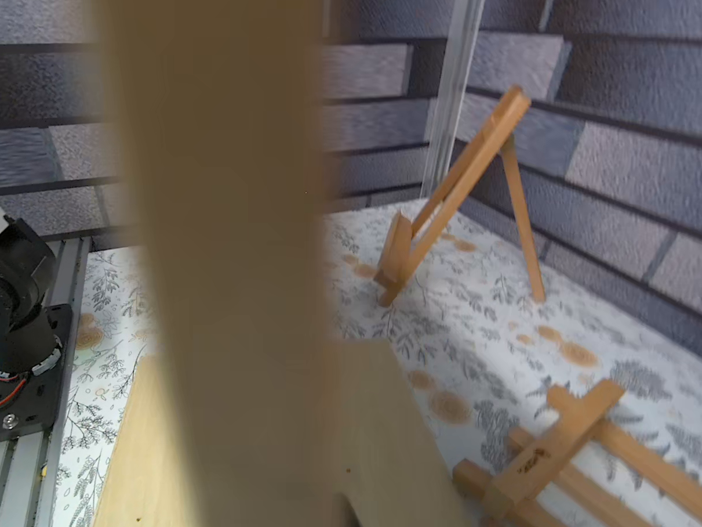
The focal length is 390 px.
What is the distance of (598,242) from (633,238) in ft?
0.153

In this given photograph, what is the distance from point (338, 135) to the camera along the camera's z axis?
0.792 meters

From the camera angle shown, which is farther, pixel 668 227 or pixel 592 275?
pixel 592 275

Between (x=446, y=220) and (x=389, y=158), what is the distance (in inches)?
15.98

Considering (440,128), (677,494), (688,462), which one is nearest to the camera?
(677,494)

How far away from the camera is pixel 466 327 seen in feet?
1.739

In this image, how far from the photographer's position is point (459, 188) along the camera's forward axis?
1.624 ft

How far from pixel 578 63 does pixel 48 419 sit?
0.822m

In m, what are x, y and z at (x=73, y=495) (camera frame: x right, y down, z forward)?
(-0.234, 0.183, 0.284)

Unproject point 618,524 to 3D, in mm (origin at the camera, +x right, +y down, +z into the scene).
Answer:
(209, 195, 333)

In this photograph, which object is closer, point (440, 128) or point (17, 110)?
point (17, 110)

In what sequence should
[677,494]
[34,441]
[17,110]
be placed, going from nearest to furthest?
[34,441]
[677,494]
[17,110]

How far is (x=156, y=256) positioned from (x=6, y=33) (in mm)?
699

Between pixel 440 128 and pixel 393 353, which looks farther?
pixel 440 128

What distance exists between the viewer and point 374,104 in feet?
2.629

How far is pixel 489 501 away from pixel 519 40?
2.288 feet

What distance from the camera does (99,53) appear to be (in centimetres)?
3.2

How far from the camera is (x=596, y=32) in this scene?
639mm

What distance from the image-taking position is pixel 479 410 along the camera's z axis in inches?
16.41

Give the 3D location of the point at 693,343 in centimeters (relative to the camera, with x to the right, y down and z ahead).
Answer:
(43.5, 10.0, 57.3)

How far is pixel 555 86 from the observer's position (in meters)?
0.699

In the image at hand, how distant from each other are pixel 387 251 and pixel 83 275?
46.0 cm

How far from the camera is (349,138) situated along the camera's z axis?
0.808m
